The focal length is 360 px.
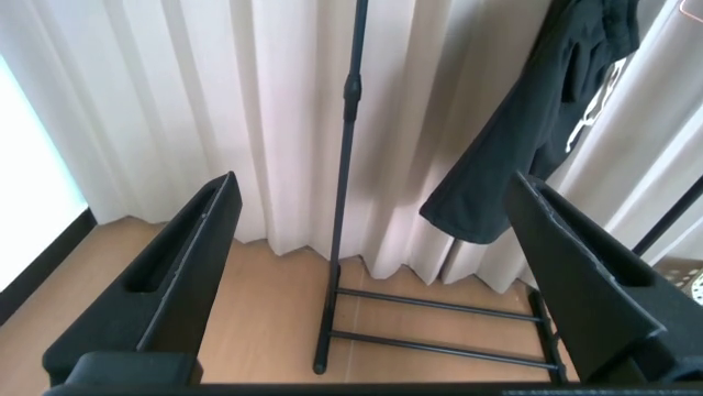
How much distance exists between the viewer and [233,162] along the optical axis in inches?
45.17

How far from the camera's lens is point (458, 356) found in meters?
1.168

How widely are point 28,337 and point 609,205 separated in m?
1.788

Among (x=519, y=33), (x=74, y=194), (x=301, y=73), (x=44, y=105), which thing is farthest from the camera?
(x=74, y=194)

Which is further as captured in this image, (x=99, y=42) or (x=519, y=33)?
(x=99, y=42)

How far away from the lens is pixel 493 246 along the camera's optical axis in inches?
49.03

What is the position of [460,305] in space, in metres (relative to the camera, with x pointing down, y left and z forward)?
(0.388, -0.406, 1.306)

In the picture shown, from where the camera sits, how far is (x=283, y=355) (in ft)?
3.701

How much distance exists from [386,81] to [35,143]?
3.779ft

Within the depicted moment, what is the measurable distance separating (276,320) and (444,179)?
86.5 cm

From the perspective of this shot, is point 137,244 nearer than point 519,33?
No

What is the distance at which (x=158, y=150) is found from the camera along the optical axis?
3.833 ft

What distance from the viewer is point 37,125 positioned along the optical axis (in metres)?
1.156

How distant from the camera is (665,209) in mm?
1032

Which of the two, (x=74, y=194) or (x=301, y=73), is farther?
(x=74, y=194)

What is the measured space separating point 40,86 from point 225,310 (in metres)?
0.886

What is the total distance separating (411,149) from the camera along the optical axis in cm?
97.6

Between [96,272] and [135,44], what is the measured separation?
85.4 centimetres

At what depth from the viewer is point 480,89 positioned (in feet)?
2.882

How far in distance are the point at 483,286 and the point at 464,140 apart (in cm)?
67.2

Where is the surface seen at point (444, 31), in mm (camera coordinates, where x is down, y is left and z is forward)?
(-356, -202, 759)

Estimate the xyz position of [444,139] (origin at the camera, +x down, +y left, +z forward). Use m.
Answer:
(-0.167, -0.266, 1.005)

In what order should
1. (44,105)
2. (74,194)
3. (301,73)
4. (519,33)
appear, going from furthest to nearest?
(74,194), (44,105), (301,73), (519,33)
